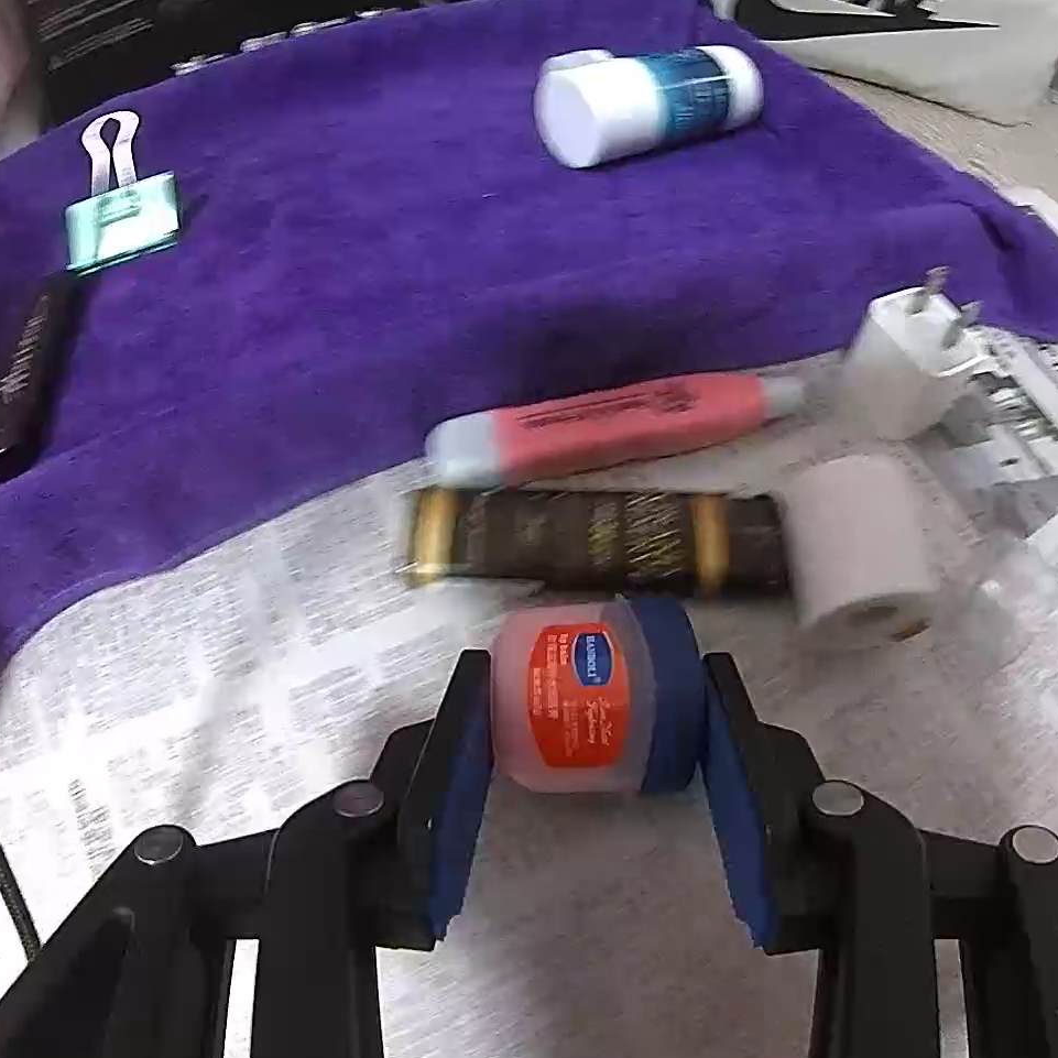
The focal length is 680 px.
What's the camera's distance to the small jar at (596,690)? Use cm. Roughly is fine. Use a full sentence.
Looking through the camera, the small jar at (596,690) is about 10 cm away.
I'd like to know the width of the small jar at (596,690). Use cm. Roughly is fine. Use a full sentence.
To grasp the small jar at (596,690), the gripper must open about 3 cm.
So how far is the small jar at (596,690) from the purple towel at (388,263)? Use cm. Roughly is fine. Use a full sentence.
As the crow flies, the small jar at (596,690) to the purple towel at (388,263) is 14 cm.
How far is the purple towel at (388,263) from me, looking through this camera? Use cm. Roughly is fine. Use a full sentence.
Looking through the camera, the purple towel at (388,263) is about 18 cm away.
